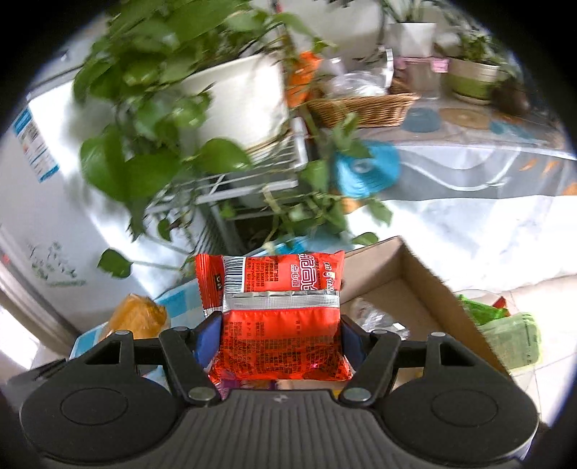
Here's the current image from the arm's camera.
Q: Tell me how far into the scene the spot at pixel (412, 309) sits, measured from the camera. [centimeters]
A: 29.9 centimeters
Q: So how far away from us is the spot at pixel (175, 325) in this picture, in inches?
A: 15.7 inches
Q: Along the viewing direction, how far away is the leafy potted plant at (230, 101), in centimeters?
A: 28.7 centimeters
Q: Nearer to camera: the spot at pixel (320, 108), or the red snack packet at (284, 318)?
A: the red snack packet at (284, 318)
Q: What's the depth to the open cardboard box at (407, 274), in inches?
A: 12.6 inches
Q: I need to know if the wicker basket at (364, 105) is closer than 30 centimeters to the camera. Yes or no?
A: no
